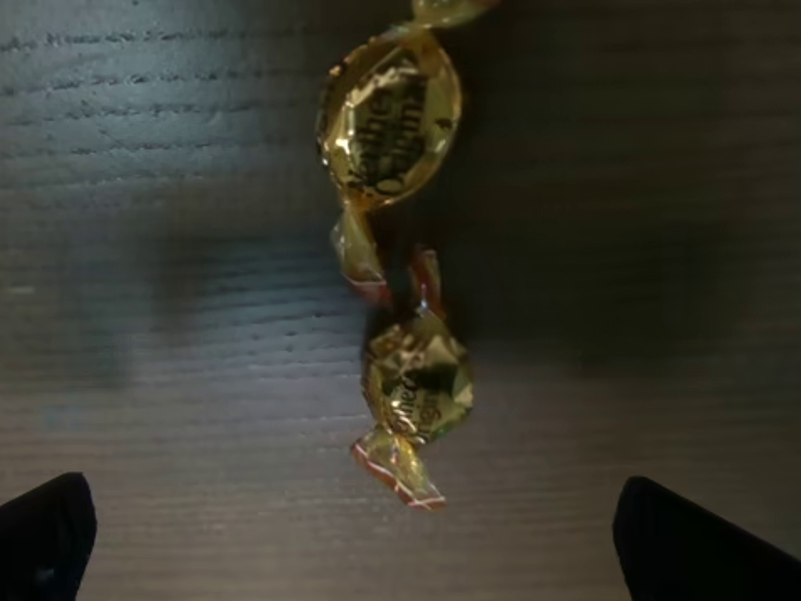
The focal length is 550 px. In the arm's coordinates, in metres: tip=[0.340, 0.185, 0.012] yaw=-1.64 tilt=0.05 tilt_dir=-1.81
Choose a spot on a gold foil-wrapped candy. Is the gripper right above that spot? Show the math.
Gold foil-wrapped candy: pixel (417, 375)
Going straight down, the gripper lands at: (356, 387)
Offset right in the image ≈ 0.011 m
Offset up in the image ≈ 0.013 m
Image right, in the arm's axes = (cos(yaw), sin(yaw)) = (cos(-1.64), sin(-1.64)) = (-0.069, -0.998)
Image up, in the arm's axes = (-sin(yaw), cos(yaw)) = (0.998, -0.069)
Move = offset right × image right + offset up × image up = 0.011 × (-0.069, -0.998) + 0.013 × (0.998, -0.069) = (0.012, -0.012) m
New position = tip + move = (0.340, 0.185) + (0.012, -0.012) = (0.352, 0.173) m
Length of the move = √(0.012² + (-0.012)²) = 0.017 m
Lined up (within 0.02 m)? 0.017 < 0.02, so yes
